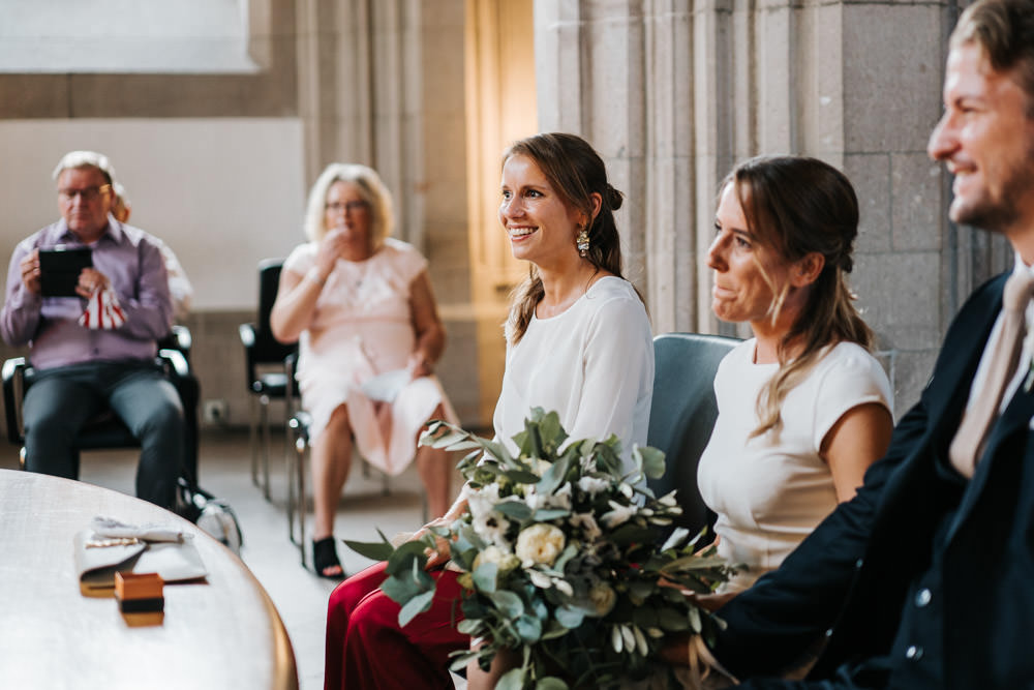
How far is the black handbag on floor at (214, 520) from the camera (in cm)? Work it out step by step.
Opposite edges: (178, 491), (243, 538)
Physical span ≈ 27.9 cm
Span in pixels = sqrt((243 - 178)^2 + (538 - 491)^2) = 80 px
Focal length ≈ 1240 px
Depth = focal length * physical span / span in pixels = 1240 * 27.9 / 80 = 432.4 cm
